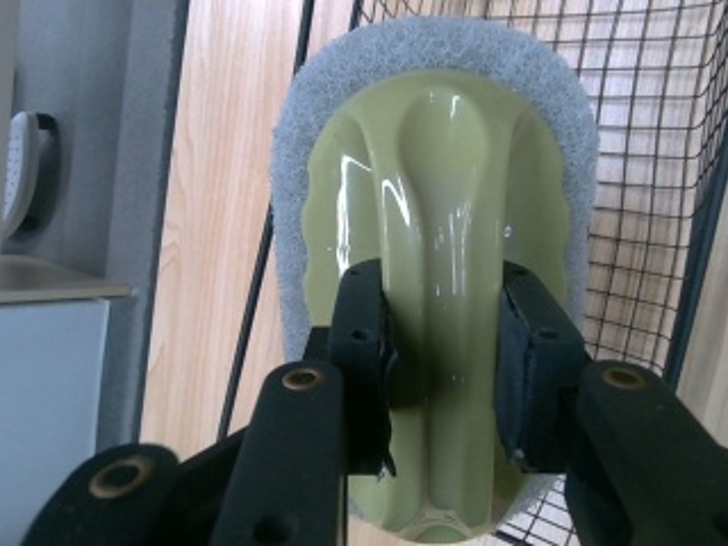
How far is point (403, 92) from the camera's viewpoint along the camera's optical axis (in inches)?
3.54

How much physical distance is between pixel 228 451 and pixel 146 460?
1.1cm

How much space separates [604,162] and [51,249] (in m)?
1.764

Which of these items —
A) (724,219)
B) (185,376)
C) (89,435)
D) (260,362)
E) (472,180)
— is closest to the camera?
(472,180)

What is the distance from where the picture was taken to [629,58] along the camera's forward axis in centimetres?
22.1

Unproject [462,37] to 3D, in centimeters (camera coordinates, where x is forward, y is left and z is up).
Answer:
(10.2, -2.1, 4.9)

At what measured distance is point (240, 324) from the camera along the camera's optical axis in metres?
0.358

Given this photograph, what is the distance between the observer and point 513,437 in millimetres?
82

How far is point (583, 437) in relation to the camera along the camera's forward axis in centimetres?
6.6

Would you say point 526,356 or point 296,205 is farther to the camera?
point 296,205

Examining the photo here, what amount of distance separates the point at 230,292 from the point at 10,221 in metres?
1.485

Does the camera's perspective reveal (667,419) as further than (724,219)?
No

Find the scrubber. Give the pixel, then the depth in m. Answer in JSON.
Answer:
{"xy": [437, 228], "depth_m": 0.087}

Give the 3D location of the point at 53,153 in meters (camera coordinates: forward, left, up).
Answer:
(1.590, 0.978, 0.377)

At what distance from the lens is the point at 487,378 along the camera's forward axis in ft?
0.293

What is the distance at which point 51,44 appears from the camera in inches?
62.58

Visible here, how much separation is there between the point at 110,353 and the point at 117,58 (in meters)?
0.823

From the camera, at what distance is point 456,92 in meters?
0.088
